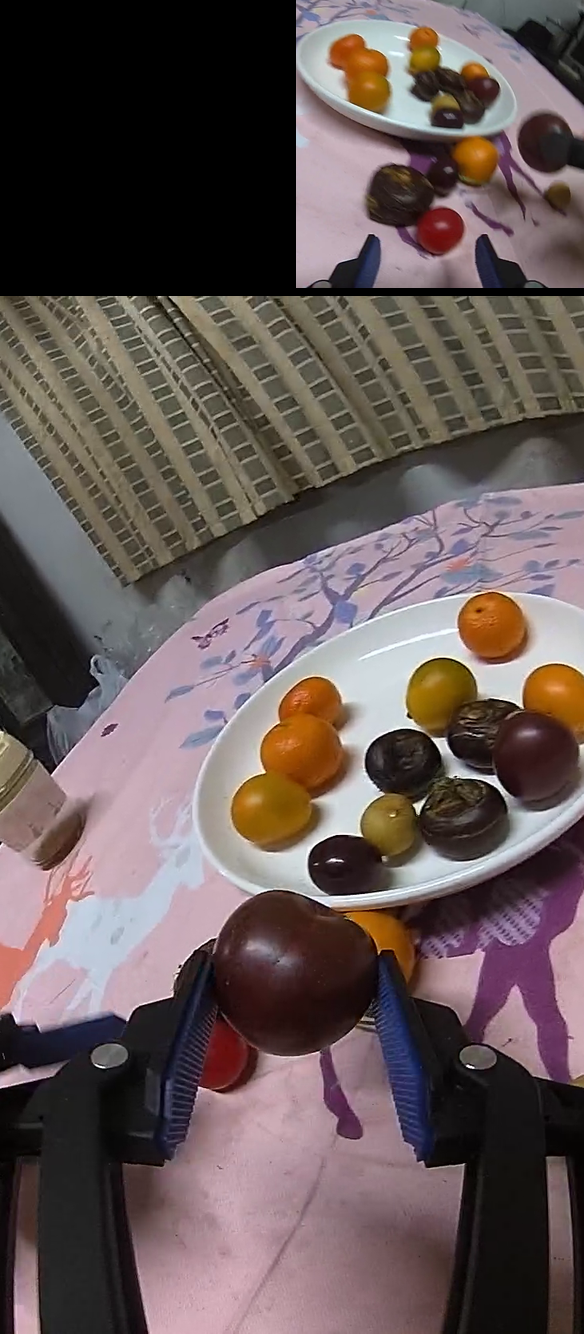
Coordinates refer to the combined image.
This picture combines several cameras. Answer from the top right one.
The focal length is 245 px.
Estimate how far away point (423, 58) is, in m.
0.258
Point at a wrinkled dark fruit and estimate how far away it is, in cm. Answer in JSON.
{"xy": [400, 194], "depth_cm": 14.8}
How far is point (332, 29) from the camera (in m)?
0.253
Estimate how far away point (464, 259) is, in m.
0.156
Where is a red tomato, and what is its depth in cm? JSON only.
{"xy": [441, 229], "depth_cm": 13.9}
